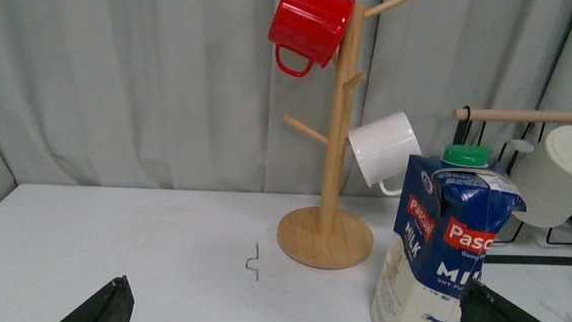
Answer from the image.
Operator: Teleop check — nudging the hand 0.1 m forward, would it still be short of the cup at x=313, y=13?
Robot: Yes.
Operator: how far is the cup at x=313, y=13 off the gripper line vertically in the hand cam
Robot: Up 0.030 m.
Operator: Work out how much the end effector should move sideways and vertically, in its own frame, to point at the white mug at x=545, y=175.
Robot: Right 0.306 m; down 0.126 m.
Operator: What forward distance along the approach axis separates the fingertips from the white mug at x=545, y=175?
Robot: Around 0.303 m.
